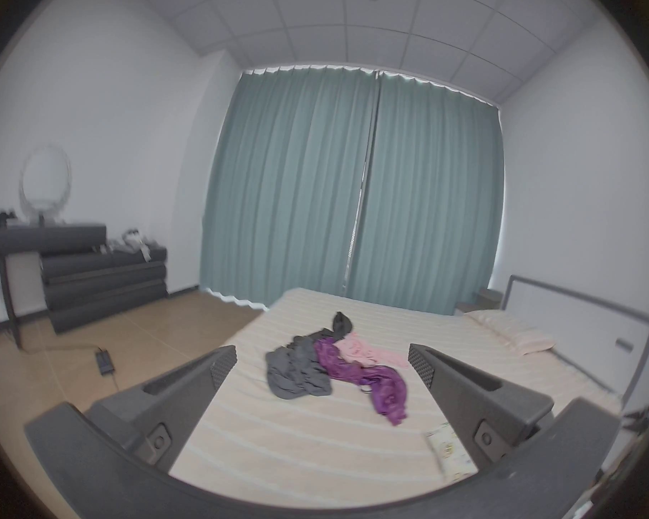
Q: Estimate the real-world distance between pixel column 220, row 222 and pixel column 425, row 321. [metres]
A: 2.21 m
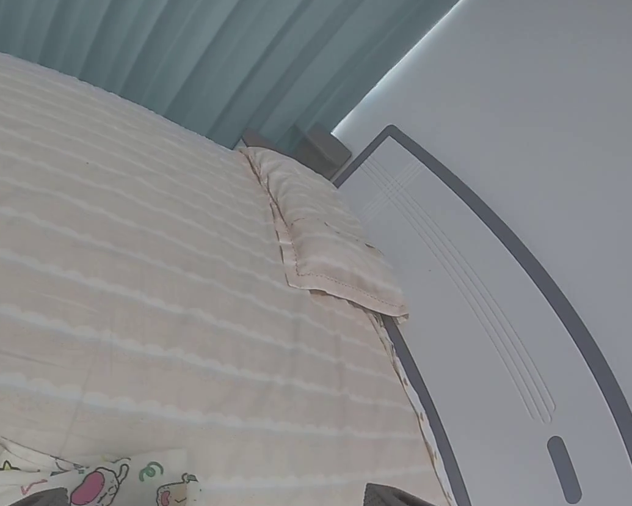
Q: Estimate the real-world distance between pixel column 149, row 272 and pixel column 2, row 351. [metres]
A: 0.23 m
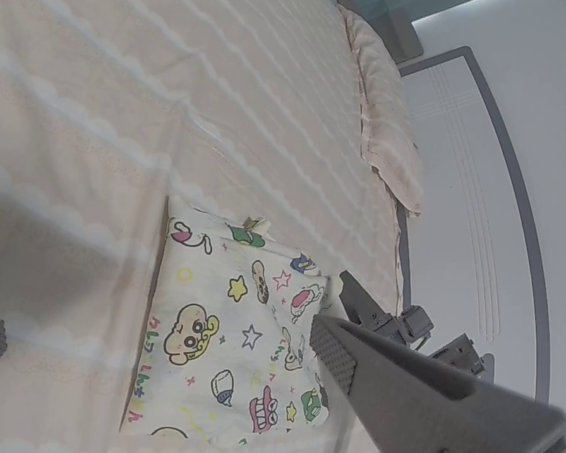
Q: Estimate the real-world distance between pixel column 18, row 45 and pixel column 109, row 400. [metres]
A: 0.26 m
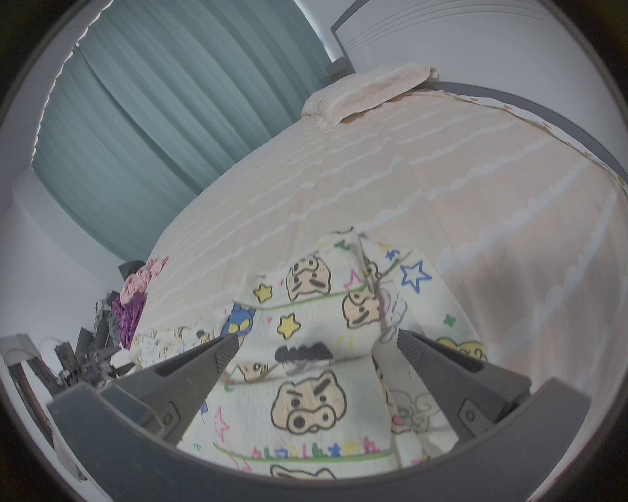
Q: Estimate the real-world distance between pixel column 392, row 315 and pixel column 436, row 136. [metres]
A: 0.29 m
